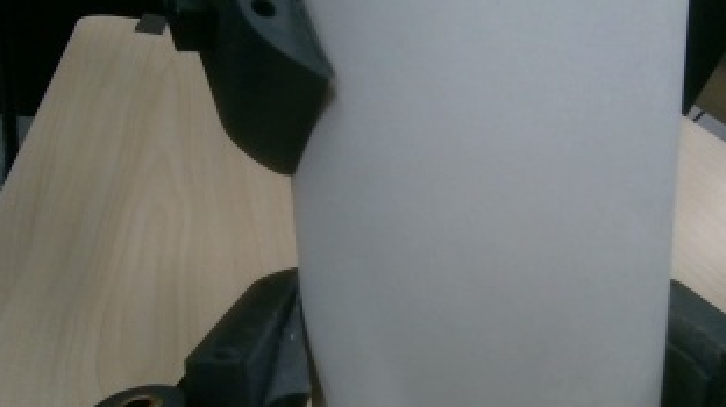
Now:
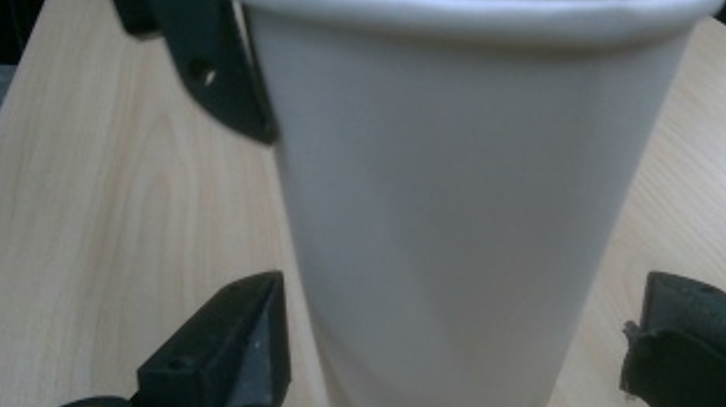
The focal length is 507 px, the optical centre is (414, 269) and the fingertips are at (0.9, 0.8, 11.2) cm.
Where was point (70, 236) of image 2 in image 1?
[79, 256]
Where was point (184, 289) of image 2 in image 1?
[178, 305]
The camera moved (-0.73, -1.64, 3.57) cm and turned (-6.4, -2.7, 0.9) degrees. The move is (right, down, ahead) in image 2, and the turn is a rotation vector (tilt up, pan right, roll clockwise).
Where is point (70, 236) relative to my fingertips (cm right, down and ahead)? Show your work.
Match in image 1: (79, 256)
Lens distortion: small
Without the rotation = (79, 256) rotated by (6.4, 2.7, -0.9) degrees = (109, 205)
Disparity in x = 109 - 70 = 39 px
Pixels from centre = 109 - 414 = -305 px
Depth = (focal length * move right - pixels from centre * move ahead) / disparity = (507 * (-0.73) - (-305) * 3.57) / 39 = (-370.11 - (-1088.85)) / 39 = 718.74 / 39 = 18.4 cm
Right of the camera = (x - centre x) * depth / focal length = (70 - 414) * 18.4 / 507 = -12.5 cm
Down from the camera = (y - centre y) * depth / focal length = (236 - 269) * 18.4 / 507 = -1.2 cm
From the fingertips = (right, down, depth) - fingertips = (-12.5, -1.2, 18.4) - (0.9, 0.8, 11.2) = (-13.4, -2.0, 7.2) cm
Would closing now pinch that exact spot? no
